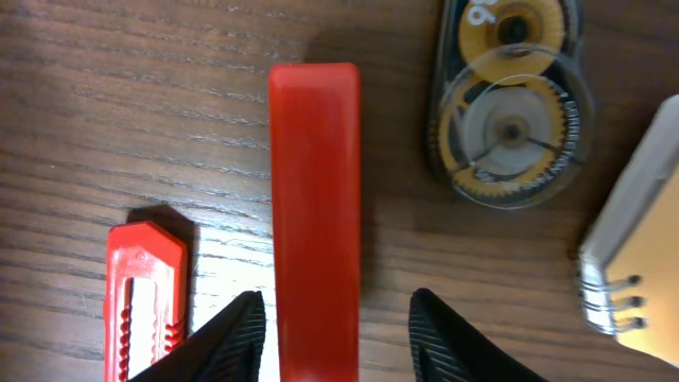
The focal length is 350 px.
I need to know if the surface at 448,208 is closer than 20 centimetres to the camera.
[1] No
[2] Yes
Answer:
[2]
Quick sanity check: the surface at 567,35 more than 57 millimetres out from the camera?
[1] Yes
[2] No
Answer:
[1]
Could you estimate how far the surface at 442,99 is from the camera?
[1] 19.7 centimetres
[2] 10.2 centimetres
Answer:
[2]
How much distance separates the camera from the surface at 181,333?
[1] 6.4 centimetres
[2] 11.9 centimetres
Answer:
[2]
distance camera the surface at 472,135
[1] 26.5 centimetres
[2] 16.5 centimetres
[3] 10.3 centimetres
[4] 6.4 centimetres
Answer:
[3]
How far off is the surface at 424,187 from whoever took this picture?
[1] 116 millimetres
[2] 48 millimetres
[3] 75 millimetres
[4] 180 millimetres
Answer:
[1]
